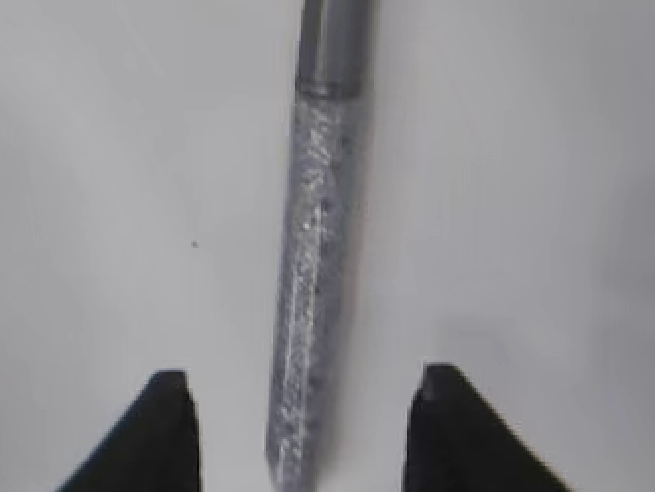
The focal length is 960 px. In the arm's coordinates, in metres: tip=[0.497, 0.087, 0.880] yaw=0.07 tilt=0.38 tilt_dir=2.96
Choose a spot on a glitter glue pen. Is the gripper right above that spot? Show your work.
Glitter glue pen: at (317, 231)
Going straight down, the gripper lands at: (442, 183)
Offset right in the picture ~ -0.023 m
Offset up in the picture ~ -0.009 m
Picture right, in the arm's axes = (cos(yaw), sin(yaw)) = (cos(0.07), sin(0.07)) = (0.998, 0.070)
Picture up, in the arm's axes = (-sin(yaw), cos(yaw)) = (-0.070, 0.998)
Move = offset right * picture right + offset up * picture up = -0.023 * (0.998, 0.070) + (-0.009) * (-0.070, 0.998) = (-0.022, -0.011) m
Target = tip + move = (0.497, 0.087) + (-0.022, -0.011) = (0.475, 0.076) m
Distance to move = sqrt((-0.022)**2 + (-0.011)**2) = 0.025 m
Lined up (within 0.02 m)? 0.025 >= 0.02, so no
